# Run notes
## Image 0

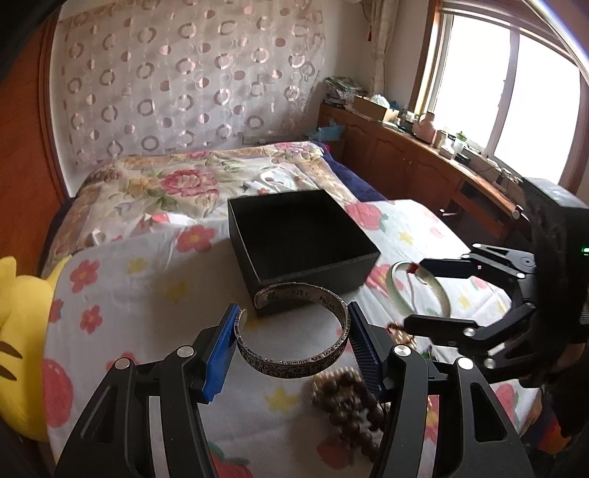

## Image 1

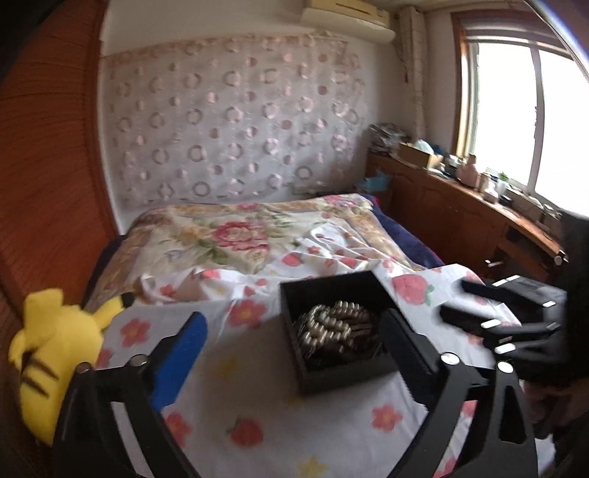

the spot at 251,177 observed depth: 1.908 metres
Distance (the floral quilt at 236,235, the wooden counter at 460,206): 1.360 metres
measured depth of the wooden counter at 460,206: 1.152 metres
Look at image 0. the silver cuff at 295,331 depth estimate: 0.205 metres
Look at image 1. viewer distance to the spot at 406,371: 0.078 metres
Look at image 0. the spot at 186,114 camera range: 1.449 metres
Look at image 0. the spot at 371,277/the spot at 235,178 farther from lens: The spot at 235,178
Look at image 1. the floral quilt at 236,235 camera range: 1.009 metres
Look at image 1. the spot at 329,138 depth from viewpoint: 1.861 metres
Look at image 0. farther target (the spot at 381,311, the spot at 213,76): The spot at 213,76
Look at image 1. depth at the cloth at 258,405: 0.192 metres
